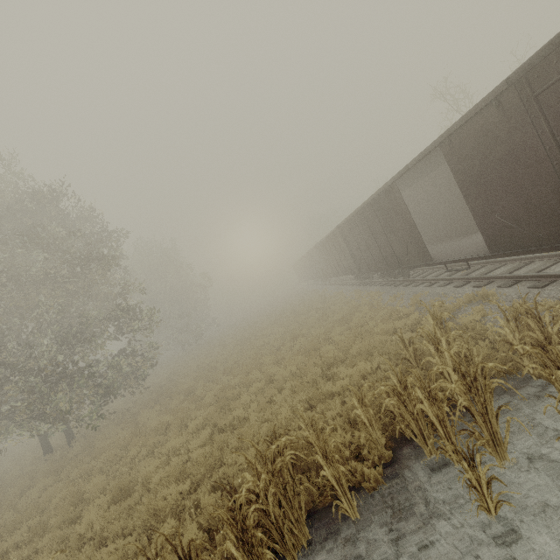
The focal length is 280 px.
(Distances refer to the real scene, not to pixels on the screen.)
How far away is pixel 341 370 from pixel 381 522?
4.67m

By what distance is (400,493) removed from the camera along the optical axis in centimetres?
448

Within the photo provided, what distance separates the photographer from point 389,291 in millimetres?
15641

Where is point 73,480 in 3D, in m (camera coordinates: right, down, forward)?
(-7.88, 7.68, 10.71)

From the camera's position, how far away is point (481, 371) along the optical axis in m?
5.39

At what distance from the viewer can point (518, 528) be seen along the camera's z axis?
3436 mm

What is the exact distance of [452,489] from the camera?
13.8ft

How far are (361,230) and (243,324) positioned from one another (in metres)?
26.1

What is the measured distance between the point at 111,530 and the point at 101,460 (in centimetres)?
517

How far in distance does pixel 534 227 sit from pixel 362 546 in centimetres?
718

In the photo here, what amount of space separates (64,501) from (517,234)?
49.3 ft

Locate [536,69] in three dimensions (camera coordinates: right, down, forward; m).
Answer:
(4.61, -3.78, 5.03)

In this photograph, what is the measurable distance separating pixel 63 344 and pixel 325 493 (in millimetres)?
13870

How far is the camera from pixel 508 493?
3.83m

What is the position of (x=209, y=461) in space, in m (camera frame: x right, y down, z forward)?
(-1.79, 4.61, 7.11)

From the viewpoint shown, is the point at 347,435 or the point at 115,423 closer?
the point at 347,435

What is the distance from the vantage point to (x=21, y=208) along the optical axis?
1530 cm

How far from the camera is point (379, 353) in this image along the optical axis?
920 centimetres

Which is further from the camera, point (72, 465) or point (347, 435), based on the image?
point (72, 465)

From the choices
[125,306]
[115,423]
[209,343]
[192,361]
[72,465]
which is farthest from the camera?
[209,343]

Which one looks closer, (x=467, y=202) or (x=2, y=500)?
(x=467, y=202)

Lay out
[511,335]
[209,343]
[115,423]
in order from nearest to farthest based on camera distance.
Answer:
[511,335] < [115,423] < [209,343]

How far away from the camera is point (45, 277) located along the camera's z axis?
13406 mm
